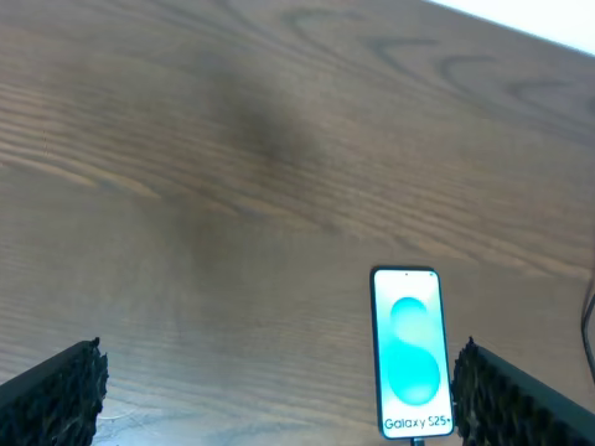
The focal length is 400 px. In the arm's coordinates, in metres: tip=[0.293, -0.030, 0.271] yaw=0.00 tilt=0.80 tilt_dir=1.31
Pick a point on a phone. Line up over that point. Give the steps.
Phone: pixel (410, 352)
Spot straight below the gripper: (200, 353)
Error right in the picture ~ 0.200 m
Error up in the picture ~ 0.003 m
Picture right, in the arm's axes = (cos(yaw), sin(yaw)) = (cos(0.00), sin(0.00)) = (1.000, 0.000)
Picture up, in the arm's axes = (-sin(yaw), cos(yaw)) = (0.000, 1.000)
Move = error right * picture right + error up * picture up = 0.200 * (1.000, 0.000) + 0.003 * (0.000, 1.000) = (0.200, 0.003) m
New position = tip + move = (0.293, -0.030) + (0.200, 0.003) = (0.493, -0.027) m
Distance to move = sqrt(0.200**2 + 0.003**2) = 0.200 m
Lined up before moving (within 0.02 m)? 0.200 >= 0.02, so no
